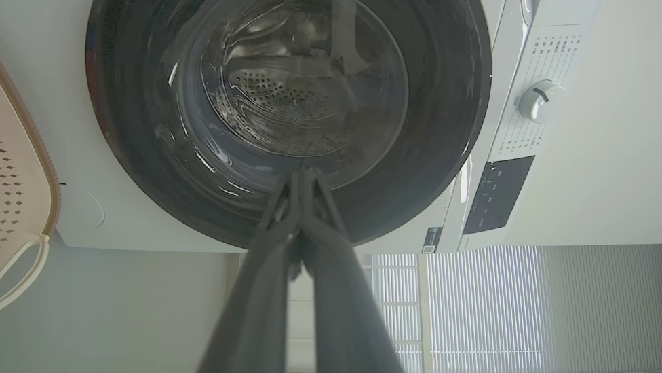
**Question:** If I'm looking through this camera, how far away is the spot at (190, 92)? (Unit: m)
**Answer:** About 0.445 meters.

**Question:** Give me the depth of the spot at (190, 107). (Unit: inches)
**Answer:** About 17.8 inches.

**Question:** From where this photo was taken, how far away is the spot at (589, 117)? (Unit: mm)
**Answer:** About 500 millimeters.

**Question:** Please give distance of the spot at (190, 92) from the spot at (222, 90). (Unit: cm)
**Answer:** About 4.6 centimeters.

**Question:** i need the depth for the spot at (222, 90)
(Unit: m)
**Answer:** About 0.472 meters.

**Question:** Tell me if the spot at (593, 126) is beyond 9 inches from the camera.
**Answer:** Yes.

